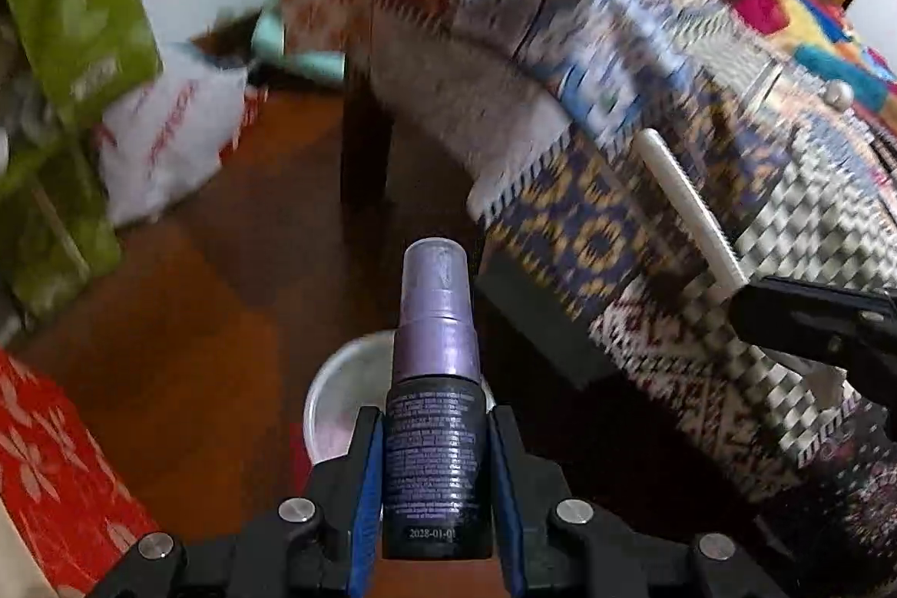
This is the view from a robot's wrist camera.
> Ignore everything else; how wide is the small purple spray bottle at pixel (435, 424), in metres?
It's about 0.024m across.
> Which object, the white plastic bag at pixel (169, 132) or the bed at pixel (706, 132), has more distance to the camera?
the white plastic bag
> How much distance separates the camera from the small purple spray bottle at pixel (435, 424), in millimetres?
The depth is 102mm.
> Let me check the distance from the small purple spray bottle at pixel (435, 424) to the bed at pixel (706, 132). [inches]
Around 13.1in.
